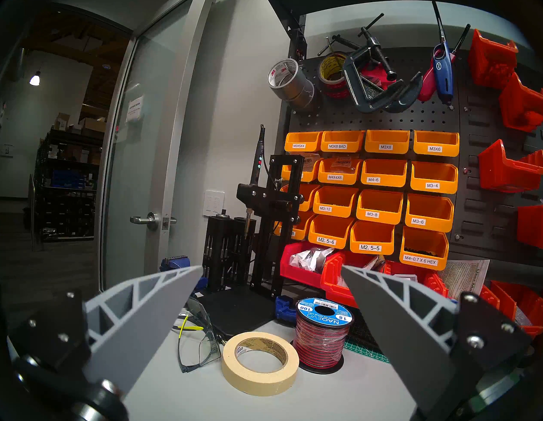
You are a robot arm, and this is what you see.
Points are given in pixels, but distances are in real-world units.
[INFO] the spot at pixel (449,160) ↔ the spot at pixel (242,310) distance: 0.568 metres.
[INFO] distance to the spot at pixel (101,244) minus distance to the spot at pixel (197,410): 1.203 metres.
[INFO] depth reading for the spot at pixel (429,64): 0.436 metres.
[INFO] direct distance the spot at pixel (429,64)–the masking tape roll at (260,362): 0.755 metres.
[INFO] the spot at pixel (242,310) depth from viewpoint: 0.435 metres.
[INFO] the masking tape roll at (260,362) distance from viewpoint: 0.305 metres.
